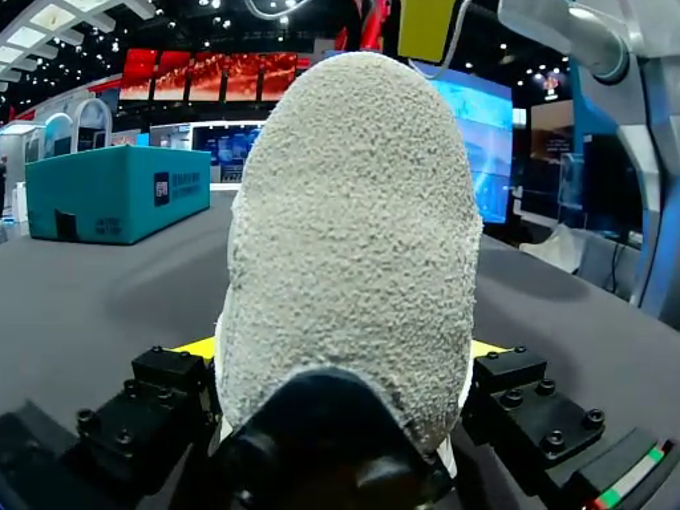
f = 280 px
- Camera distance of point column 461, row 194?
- 7 cm
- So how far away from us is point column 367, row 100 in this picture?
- 7 cm
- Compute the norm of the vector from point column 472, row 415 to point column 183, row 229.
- 49 cm
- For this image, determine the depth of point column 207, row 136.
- 543 cm
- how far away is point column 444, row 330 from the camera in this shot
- 6 cm
